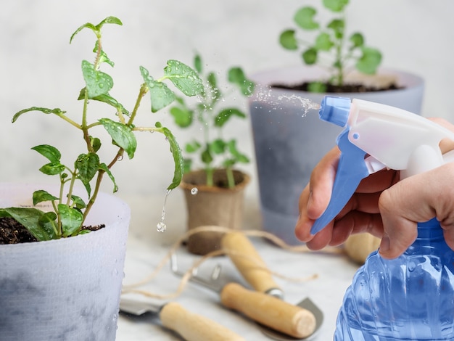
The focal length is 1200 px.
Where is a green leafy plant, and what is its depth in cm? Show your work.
Pixel: (212, 122)
Opposite edges: (201, 57), (209, 185)
Apparent span = sqrt((209 - 201)^2 + (185 - 57)^2) = 128 px
Real span ≈ 14.0 cm
Distance from the camera = focal length * real span / apparent span = 1200 * 14.0 / 128 = 131.2 cm
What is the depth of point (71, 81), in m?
1.51
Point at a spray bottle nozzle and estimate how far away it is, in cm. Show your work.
Pixel: (335, 109)
Opposite edges: (320, 105), (348, 113)
Apparent span = sqrt((348 - 320)^2 + (113 - 105)^2) = 29 px
Real span ≈ 2.3 cm
Distance from the camera = focal length * real span / apparent span = 1200 * 2.3 / 29 = 95.2 cm
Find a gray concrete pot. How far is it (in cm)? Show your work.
Pixel: (302, 138)
Opposite edges: (259, 189), (384, 70)
Apparent span = sqrt((384 - 259)^2 + (189 - 70)^2) = 173 px
Real span ≈ 18.7 cm
Distance from the camera = focal length * real span / apparent span = 1200 * 18.7 / 173 = 129.7 cm
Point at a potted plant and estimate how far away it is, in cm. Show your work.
Pixel: (212, 157)
Opposite edges: (201, 57), (209, 250)
Apparent span = sqrt((209 - 201)^2 + (250 - 57)^2) = 193 px
Real span ≈ 21.1 cm
Distance from the camera = focal length * real span / apparent span = 1200 * 21.1 / 193 = 131.2 cm
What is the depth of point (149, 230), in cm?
137.3
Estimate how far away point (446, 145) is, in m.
0.96
